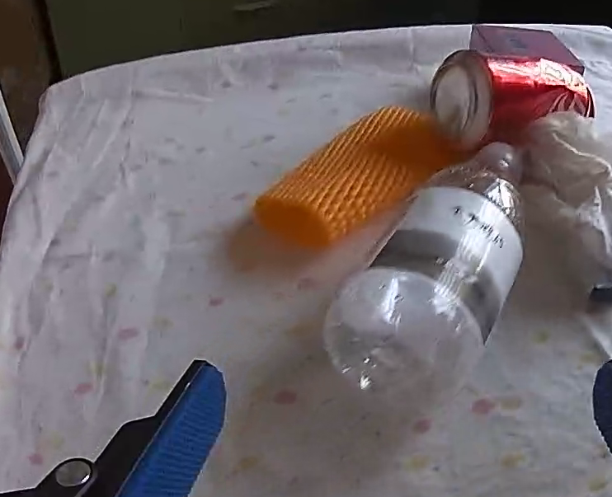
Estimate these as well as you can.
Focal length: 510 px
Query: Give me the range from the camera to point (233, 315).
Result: Somewhere near 10.2 inches.
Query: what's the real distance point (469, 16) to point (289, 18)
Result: About 22.8 inches.
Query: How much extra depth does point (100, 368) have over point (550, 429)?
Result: Something like 1.5 inches.
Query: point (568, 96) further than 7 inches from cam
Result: Yes
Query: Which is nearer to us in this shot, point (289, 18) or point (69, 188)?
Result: It looks like point (69, 188) is nearer.
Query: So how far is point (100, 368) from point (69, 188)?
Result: roughly 6.2 inches
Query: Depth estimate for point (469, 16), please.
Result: 56.6 inches, roughly.
